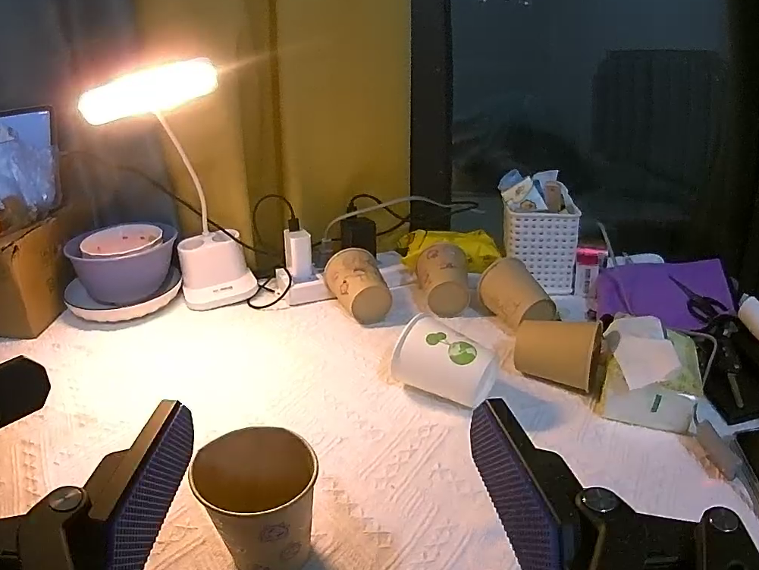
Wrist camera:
<question>Looking at the picture, what's the actual width of the brown paper cup at (352, 274)?</question>
<answer>Around 0.059 m.</answer>
<question>Give me the longest visible dimension of the brown paper cup at (352, 274).</question>
<answer>Around 0.101 m.</answer>
<question>Roughly how far is the cardboard box at (16, 278) from the brown paper cup at (352, 274) in the actual scene?</question>
<answer>Around 0.422 m.</answer>
